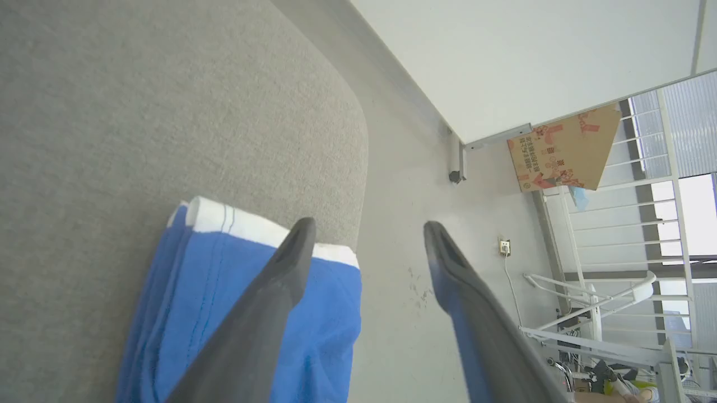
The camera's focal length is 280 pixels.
point (150, 37) camera range:
18.8 cm.
point (275, 194) z distance from camera:
24.1 cm.
point (82, 86) depth:
15.2 cm.
farther from lens, point (182, 201) or point (266, 141):
Point (266, 141).
